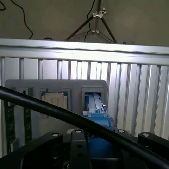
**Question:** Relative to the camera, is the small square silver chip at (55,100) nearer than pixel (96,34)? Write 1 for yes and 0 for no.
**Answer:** 1

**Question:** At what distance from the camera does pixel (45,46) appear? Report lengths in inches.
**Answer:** 11 in

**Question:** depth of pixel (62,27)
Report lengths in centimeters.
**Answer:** 111 cm

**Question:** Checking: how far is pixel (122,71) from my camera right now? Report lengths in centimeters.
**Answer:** 28 cm

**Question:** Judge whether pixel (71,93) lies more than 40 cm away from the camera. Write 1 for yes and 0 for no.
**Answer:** 0

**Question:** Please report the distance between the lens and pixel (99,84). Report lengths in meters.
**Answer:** 0.28 m

